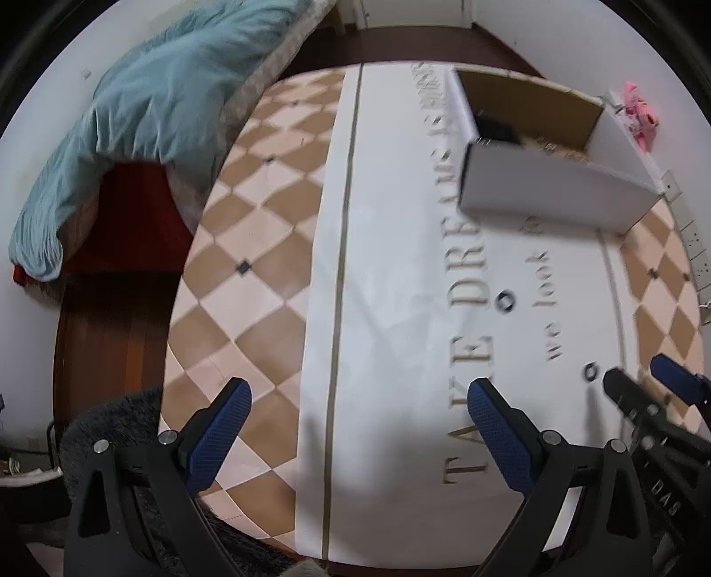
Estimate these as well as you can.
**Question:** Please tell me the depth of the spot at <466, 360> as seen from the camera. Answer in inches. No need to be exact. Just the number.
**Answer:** 6

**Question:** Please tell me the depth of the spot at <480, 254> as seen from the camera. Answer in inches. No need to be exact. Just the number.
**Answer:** 7

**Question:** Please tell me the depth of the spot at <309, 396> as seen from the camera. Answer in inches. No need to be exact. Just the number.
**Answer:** 7

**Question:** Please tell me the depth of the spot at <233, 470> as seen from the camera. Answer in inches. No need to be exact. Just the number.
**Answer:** 6

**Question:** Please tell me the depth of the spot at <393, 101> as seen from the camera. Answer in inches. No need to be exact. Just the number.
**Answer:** 10

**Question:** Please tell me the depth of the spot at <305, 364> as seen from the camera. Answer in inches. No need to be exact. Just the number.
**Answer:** 7

